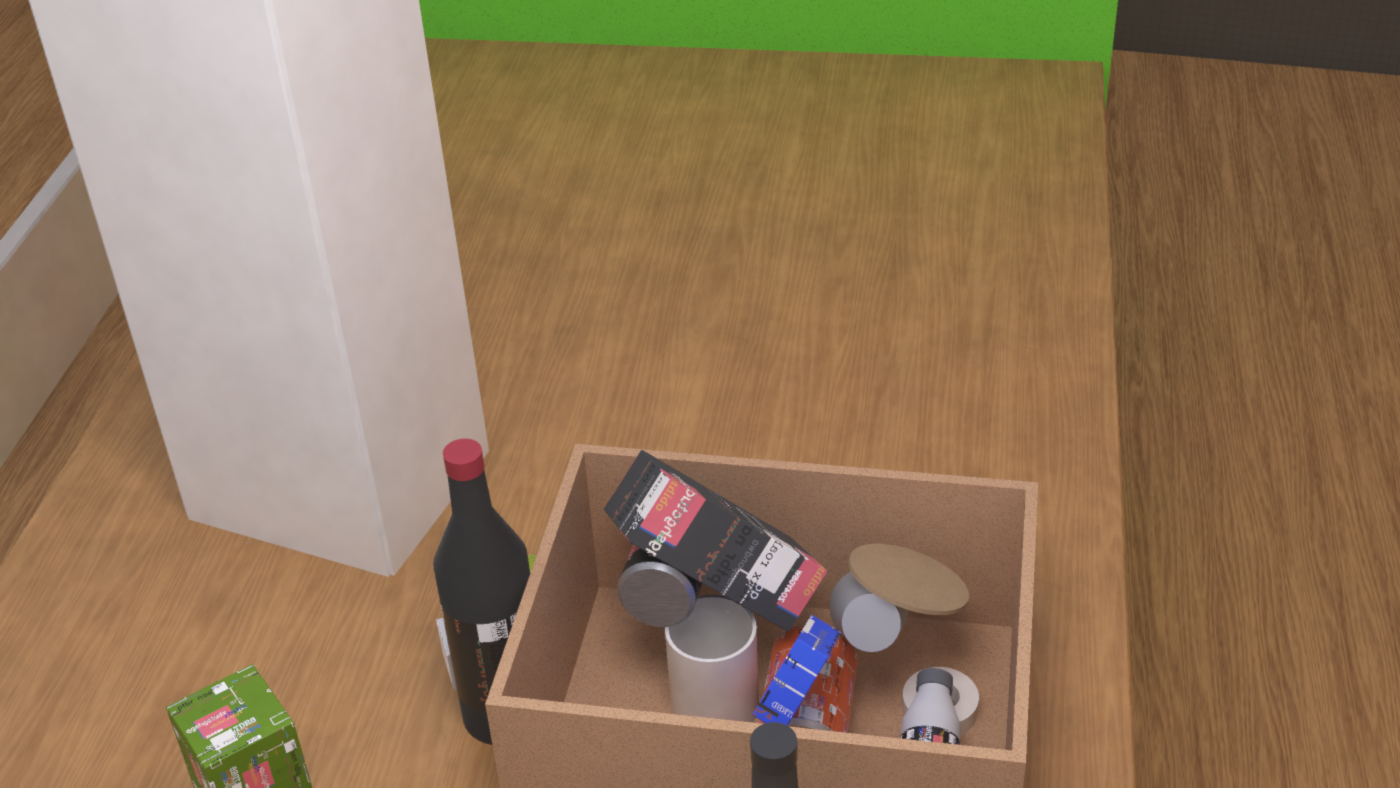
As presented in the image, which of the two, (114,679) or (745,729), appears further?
(114,679)

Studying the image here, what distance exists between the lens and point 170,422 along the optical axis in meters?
1.680

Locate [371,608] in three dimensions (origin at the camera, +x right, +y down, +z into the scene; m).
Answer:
(-0.305, 0.199, 1.662)

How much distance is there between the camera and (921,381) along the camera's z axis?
6.183ft

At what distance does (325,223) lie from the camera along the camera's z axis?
144.9cm

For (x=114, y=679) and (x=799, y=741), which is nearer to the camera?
(x=799, y=741)

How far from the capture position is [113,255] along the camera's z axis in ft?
5.129

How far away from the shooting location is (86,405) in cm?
293.7

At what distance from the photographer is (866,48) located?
95.62 inches

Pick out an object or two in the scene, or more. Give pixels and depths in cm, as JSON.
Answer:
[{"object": "box", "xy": [797, 672], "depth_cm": 136.1}, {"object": "mug", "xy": [714, 678], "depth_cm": 147.1}]

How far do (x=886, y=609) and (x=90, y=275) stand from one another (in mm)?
2052

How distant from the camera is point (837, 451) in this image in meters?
1.804

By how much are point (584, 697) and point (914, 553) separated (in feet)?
1.030

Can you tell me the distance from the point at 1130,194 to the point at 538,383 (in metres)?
1.716

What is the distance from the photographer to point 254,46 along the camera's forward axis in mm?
1346

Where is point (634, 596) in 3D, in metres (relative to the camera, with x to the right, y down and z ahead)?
(-0.054, 0.166, 1.471)

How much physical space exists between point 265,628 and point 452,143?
2.779 ft

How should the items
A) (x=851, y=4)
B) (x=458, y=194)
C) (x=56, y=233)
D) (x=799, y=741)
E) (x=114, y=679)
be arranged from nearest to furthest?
(x=799, y=741), (x=114, y=679), (x=458, y=194), (x=851, y=4), (x=56, y=233)
